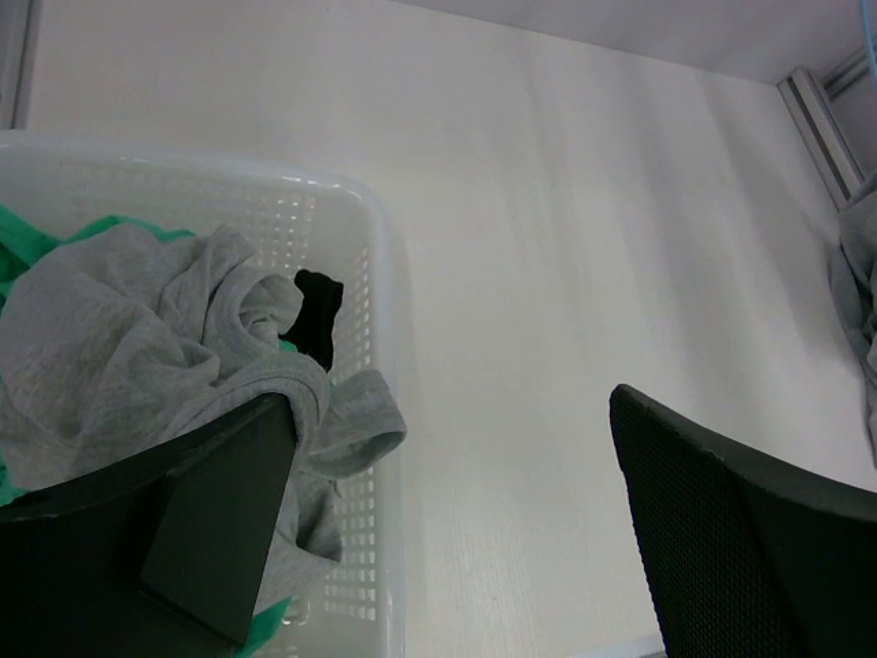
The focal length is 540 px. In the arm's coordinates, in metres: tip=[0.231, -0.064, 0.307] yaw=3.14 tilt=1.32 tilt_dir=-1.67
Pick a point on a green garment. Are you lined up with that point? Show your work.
Green garment: pixel (25, 246)
Spot straight below the gripper: (328, 503)
Offset right in the image ~ -0.204 m
Offset up in the image ~ 0.136 m
Image right, in the arm's axes = (cos(yaw), sin(yaw)) = (cos(3.14), sin(3.14)) = (-1.000, 0.002)
Image up, in the arm's axes = (-sin(yaw), cos(yaw)) = (-0.002, -1.000)
Move = offset right * image right + offset up * image up = -0.204 * (-1.000, 0.002) + 0.136 * (-0.002, -1.000) = (0.204, -0.136) m
Goal = tip + move = (0.231, -0.064) + (0.204, -0.136) = (0.435, -0.200) m
Distance to move = sqrt(0.204**2 + (-0.136)**2) = 0.245 m
Lined up (within 0.02 m)? 0.245 >= 0.02, so no
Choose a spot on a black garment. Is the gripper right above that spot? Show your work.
Black garment: pixel (309, 335)
Spot straight below the gripper: (328, 503)
Offset right in the image ~ -0.027 m
Offset up in the image ~ 0.116 m
Image right, in the arm's axes = (cos(yaw), sin(yaw)) = (cos(3.14), sin(3.14)) = (-1.000, 0.002)
Image up, in the arm's axes = (-sin(yaw), cos(yaw)) = (-0.002, -1.000)
Move = offset right * image right + offset up * image up = -0.027 * (-1.000, 0.002) + 0.116 * (-0.002, -1.000) = (0.027, -0.116) m
Goal = tip + move = (0.231, -0.064) + (0.027, -0.116) = (0.258, -0.180) m
Distance to move = sqrt(0.027**2 + (-0.116)**2) = 0.119 m
Lined up (within 0.02 m)? 0.119 >= 0.02, so no
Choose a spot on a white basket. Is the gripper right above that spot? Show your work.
White basket: pixel (309, 220)
Spot straight below the gripper: (328, 503)
Offset right in the image ~ -0.039 m
Offset up in the image ~ 0.199 m
Image right, in the arm's axes = (cos(yaw), sin(yaw)) = (cos(3.14), sin(3.14)) = (-1.000, 0.002)
Image up, in the arm's axes = (-sin(yaw), cos(yaw)) = (-0.002, -1.000)
Move = offset right * image right + offset up * image up = -0.039 * (-1.000, 0.002) + 0.199 * (-0.002, -1.000) = (0.039, -0.199) m
Goal = tip + move = (0.231, -0.064) + (0.039, -0.199) = (0.270, -0.263) m
Distance to move = sqrt(0.039**2 + (-0.199)**2) = 0.203 m
Lined up (within 0.02 m)? 0.203 >= 0.02, so no
